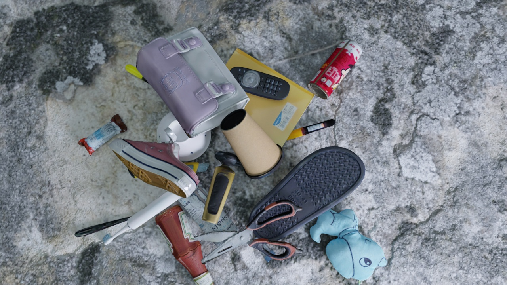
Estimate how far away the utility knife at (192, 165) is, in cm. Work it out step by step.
Edge pixels: (131, 174), (208, 167)
Real span across the line of sight ≈ 16.5 cm
Apparent span = sqrt((208 - 131)^2 + (174 - 167)^2) = 77 px
Focal length ≈ 360 px
Depth = focal length * real span / apparent span = 360 * 16.5 / 77 = 77.1 cm
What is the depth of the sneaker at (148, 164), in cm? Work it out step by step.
Edge pixels: (109, 144), (199, 180)
Real span across the line of sight ≈ 18.8 cm
Apparent span = sqrt((199 - 109)^2 + (180 - 144)^2) = 97 px
Depth = focal length * real span / apparent span = 360 * 18.8 / 97 = 69.8 cm
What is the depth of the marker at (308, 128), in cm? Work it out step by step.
Edge pixels: (288, 136), (335, 120)
Real span across the line of sight ≈ 10.9 cm
Apparent span = sqrt((335 - 288)^2 + (136 - 120)^2) = 50 px
Depth = focal length * real span / apparent span = 360 * 10.9 / 50 = 78.5 cm
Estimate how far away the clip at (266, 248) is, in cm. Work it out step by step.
Edge pixels: (258, 244), (271, 260)
Real span across the line of sight ≈ 4.4 cm
Apparent span = sqrt((271 - 258)^2 + (260 - 244)^2) = 21 px
Depth = focal length * real span / apparent span = 360 * 4.4 / 21 = 75.4 cm
